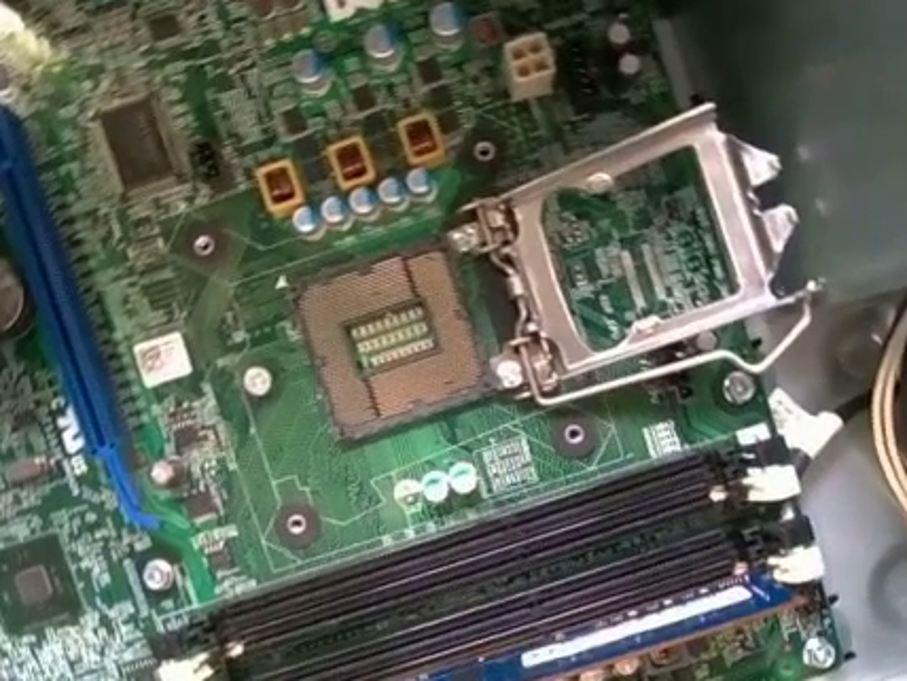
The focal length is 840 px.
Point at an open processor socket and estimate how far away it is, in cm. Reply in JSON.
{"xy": [384, 338], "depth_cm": 21.3}
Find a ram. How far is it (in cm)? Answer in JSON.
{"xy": [588, 637], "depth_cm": 19.5}
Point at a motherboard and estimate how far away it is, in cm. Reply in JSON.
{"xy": [280, 478], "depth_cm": 21.7}
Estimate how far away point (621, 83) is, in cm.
20.8
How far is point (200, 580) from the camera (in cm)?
21.9
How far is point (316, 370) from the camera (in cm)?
21.3
